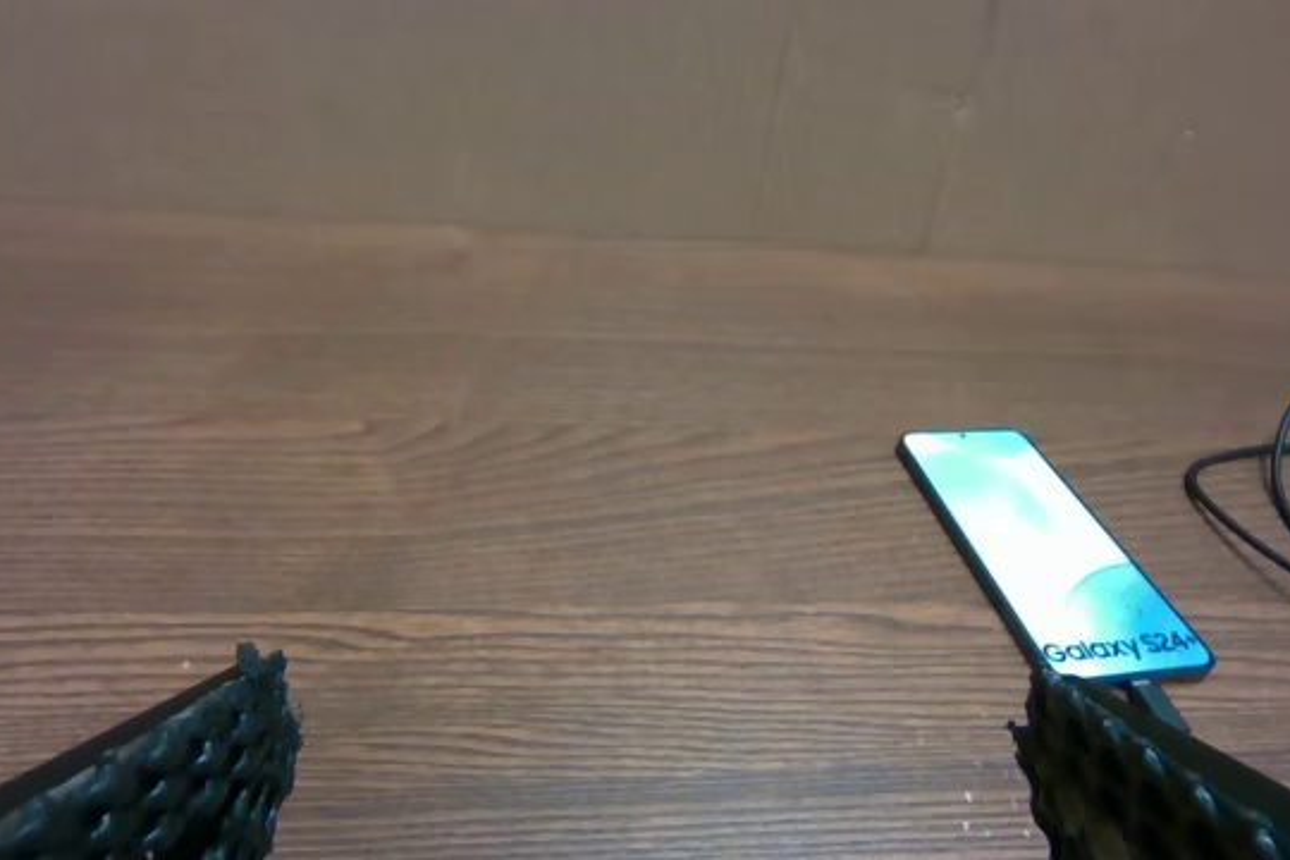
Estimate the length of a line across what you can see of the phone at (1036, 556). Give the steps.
True size ≈ 15.3 cm
Edge pixels: (930, 433), (1141, 678)
Size in pixels = √((1141 - 930)² + (678 - 433)²) = 323 px
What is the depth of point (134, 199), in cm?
56.4
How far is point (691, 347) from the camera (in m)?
0.482
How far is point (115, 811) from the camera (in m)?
0.067
